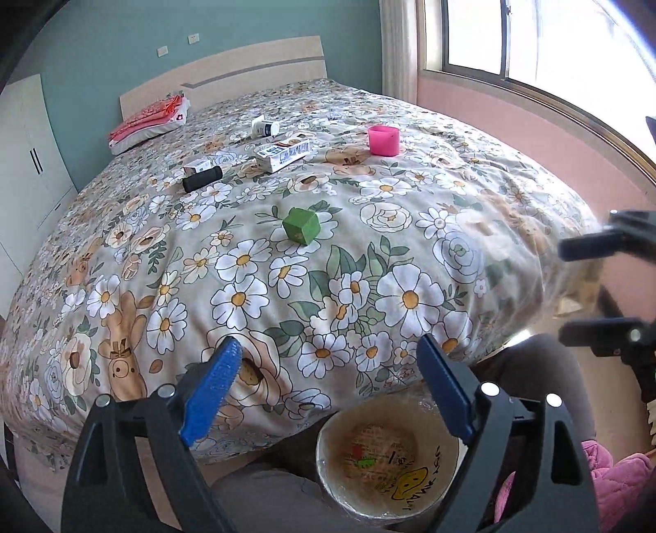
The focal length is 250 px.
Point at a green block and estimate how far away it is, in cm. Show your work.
Pixel: (301, 226)
Endpoints: (287, 215), (317, 236)
Size in pixels = √((317 − 287)² + (236 − 215)²) = 37 px
Actual size ≈ 4.3 cm
Depth = focal length × actual size / size in pixels = 250 × 4.3 / 37 = 29.1 cm
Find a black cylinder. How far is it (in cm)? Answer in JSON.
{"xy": [202, 179], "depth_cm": 44.5}
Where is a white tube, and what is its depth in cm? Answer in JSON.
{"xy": [264, 126], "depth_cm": 60.3}
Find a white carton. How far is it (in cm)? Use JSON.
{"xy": [283, 153], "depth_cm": 47.0}
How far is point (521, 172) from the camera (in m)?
0.43
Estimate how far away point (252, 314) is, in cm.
23.6
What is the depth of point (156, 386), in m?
0.20
